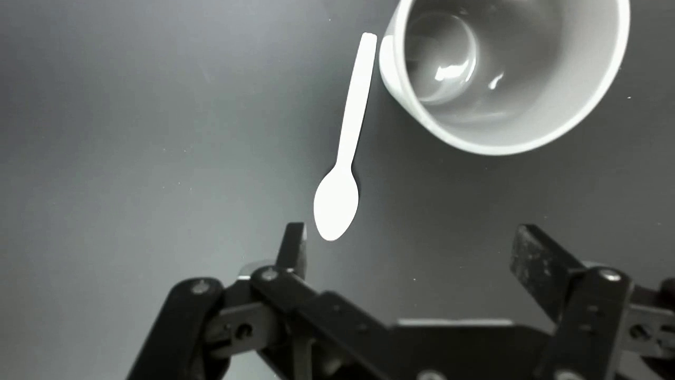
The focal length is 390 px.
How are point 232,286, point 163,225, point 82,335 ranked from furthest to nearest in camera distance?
point 82,335 → point 163,225 → point 232,286

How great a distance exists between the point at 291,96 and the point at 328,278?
0.477 feet

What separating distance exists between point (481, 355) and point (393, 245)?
0.717 ft

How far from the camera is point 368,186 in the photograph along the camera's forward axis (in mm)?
290

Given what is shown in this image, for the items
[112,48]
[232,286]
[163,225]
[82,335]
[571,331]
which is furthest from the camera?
[82,335]

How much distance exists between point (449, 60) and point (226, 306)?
0.222 meters

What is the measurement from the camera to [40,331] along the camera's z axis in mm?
324

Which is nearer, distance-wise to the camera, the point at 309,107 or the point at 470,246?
the point at 309,107

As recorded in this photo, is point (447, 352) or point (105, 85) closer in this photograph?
point (447, 352)

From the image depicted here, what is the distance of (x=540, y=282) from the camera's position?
0.140m

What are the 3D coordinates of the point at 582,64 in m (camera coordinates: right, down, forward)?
(0.099, -0.052, 0.159)

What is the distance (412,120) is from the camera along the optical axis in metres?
0.276

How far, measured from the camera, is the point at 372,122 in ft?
0.906

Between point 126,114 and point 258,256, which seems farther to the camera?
point 258,256

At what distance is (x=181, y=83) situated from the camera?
26.7 cm

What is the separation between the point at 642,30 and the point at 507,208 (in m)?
0.149

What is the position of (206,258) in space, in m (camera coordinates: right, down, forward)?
(-0.105, 0.052, 0.305)

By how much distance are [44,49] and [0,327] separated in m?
0.233

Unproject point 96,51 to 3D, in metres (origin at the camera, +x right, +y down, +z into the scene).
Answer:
(-0.163, -0.094, 0.260)

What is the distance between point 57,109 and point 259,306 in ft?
0.831

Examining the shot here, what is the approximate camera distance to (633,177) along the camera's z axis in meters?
0.293

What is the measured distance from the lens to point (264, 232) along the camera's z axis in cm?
30.0

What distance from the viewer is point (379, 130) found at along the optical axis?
10.94 inches
